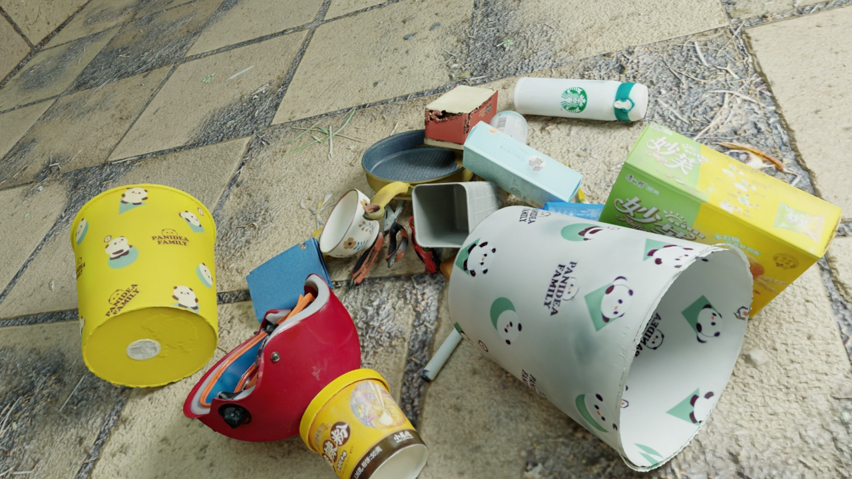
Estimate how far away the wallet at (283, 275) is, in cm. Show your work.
Endpoints: (251, 299), (324, 261)
Physical size ≈ 13.3 cm
Size in pixels = √((324 - 251)² + (299 - 261)²) = 82 px
Focal length ≈ 610 px
Depth = focal length × physical size / size in pixels = 610 × 13.3 / 82 = 98.9 cm
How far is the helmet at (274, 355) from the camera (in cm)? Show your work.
Endpoints: (186, 417), (324, 279)
Physical size ≈ 25.2 cm
Size in pixels = √((324 - 186)² + (417 - 279)²) = 195 px
Depth = focal length × physical size / size in pixels = 610 × 25.2 / 195 = 78.8 cm
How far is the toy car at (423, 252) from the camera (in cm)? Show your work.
Endpoints: (408, 223), (439, 271)
Physical size ≈ 8.7 cm
Size in pixels = √((439 - 408)² + (271 - 223)²) = 57 px
Depth = focal length × physical size / size in pixels = 610 × 8.7 / 57 = 93.1 cm
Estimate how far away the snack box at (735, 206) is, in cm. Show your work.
Endpoints: (626, 157), (823, 256)
Physical size ≈ 24.5 cm
Size in pixels = √((823 - 626)² + (256 - 157)²) = 220 px
Depth = focal length × physical size / size in pixels = 610 × 24.5 / 220 = 67.9 cm
